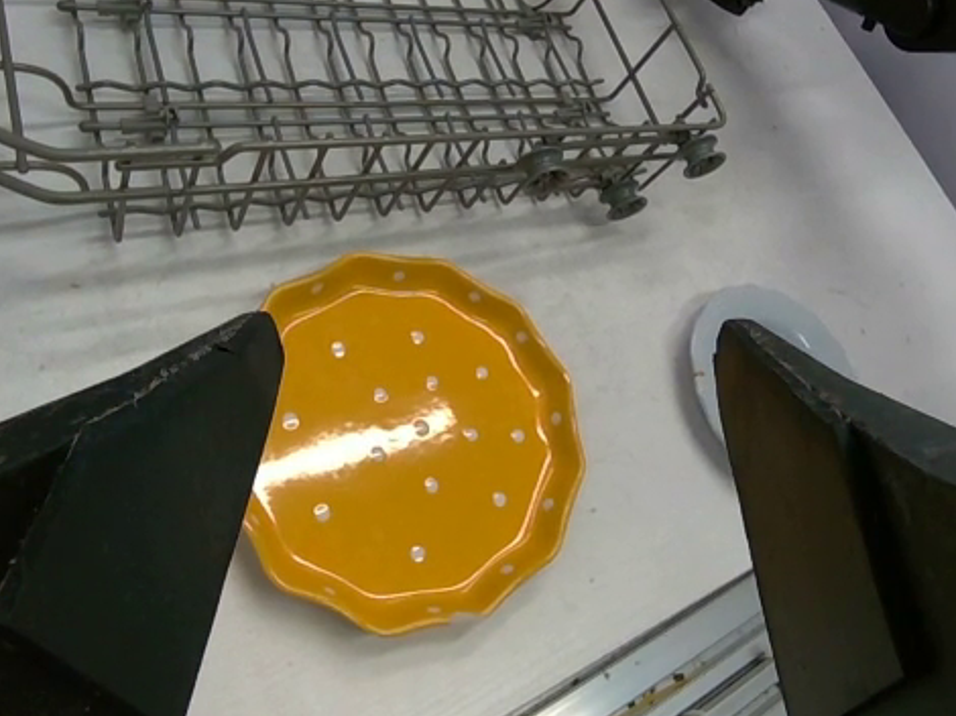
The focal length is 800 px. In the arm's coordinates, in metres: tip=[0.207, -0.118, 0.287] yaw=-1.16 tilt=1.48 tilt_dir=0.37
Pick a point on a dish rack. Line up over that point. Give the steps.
Dish rack: at (245, 5)
Where the gripper would land: (233, 582)
Error right in the image ≈ -0.063 m
Error up in the image ≈ 0.338 m
Image right, in the arm's axes = (cos(yaw), sin(yaw)) = (cos(-1.16), sin(-1.16)) = (0.399, -0.917)
Image up, in the arm's axes = (-sin(yaw), cos(yaw)) = (0.917, 0.399)
Move = error right × image right + error up × image up = -0.063 × (0.399, -0.917) + 0.338 × (0.917, 0.399) = (0.285, 0.193) m
Target = tip + move = (0.207, -0.118) + (0.285, 0.193) = (0.492, 0.075) m
Length of the move = √(0.285² + 0.193²) = 0.344 m
Already lined up (within 0.02 m)? 0.344 ≥ 0.02, so no
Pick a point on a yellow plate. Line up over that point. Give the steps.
Yellow plate: at (422, 470)
Where the gripper would land: (233, 582)
Error right in the image ≈ 0.082 m
Error up in the image ≈ 0.060 m
Image right, in the arm's axes = (cos(yaw), sin(yaw)) = (cos(-1.16), sin(-1.16)) = (0.399, -0.917)
Image up, in the arm's axes = (-sin(yaw), cos(yaw)) = (0.917, 0.399)
Move = error right × image right + error up × image up = 0.082 × (0.399, -0.917) + 0.060 × (0.917, 0.399) = (0.088, -0.051) m
Target = tip + move = (0.207, -0.118) + (0.088, -0.051) = (0.295, -0.169) m
Length of the move = √(0.088² + (-0.051)²) = 0.102 m
Already lined up (within 0.02 m)? 0.102 ≥ 0.02, so no
